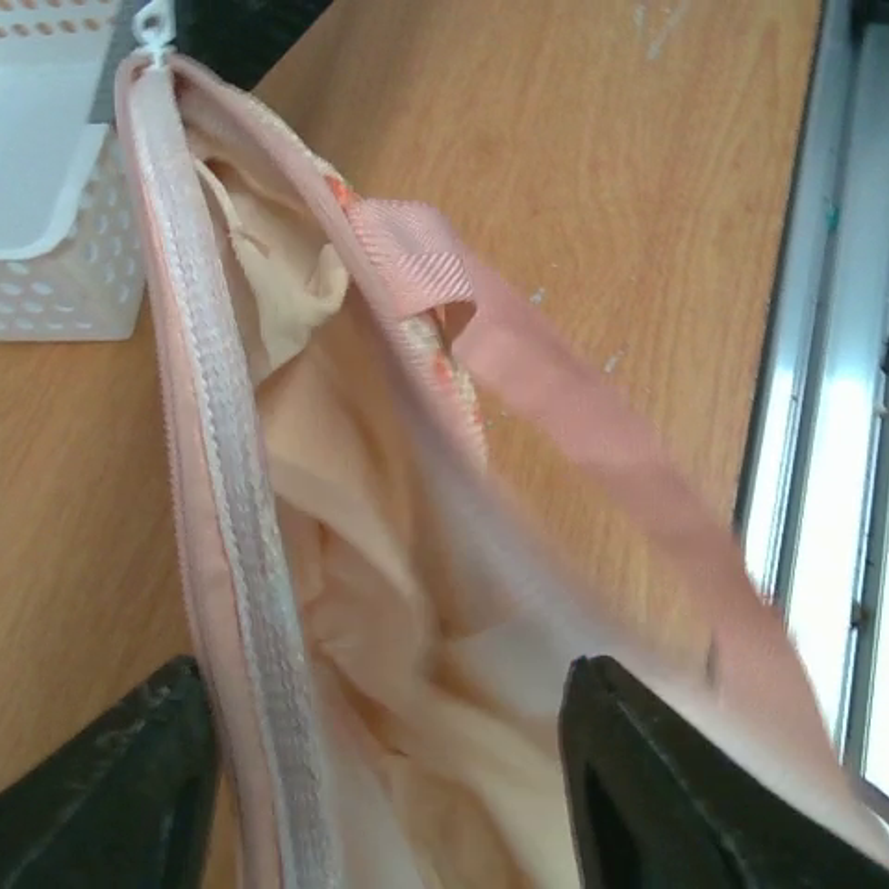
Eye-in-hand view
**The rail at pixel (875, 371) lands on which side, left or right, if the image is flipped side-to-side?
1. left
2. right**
1

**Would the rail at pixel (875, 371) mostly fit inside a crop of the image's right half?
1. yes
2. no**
1

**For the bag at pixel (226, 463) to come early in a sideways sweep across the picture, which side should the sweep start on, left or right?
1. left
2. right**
1

